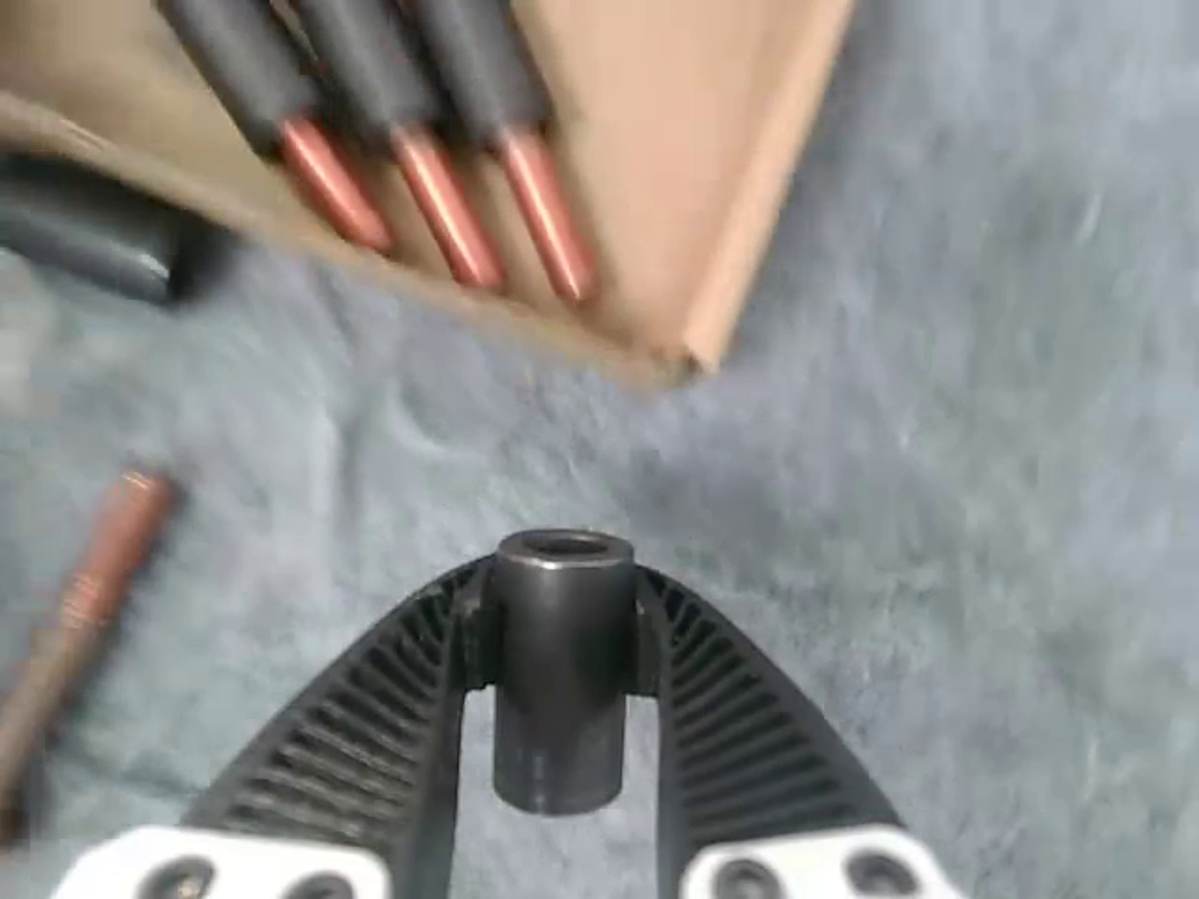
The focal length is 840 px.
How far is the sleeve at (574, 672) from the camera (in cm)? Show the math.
Real span ≈ 2.1 cm
Edge pixels: (484, 668), (637, 676)
Apparent span = √((637 − 484)² + (676 − 668)²) = 153 px
Distance from the camera = focal length × real span / apparent span = 840 × 2.1 / 153 = 11.5 cm
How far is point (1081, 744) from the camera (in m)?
0.158
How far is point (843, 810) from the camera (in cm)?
8.0
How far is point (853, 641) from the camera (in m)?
0.157
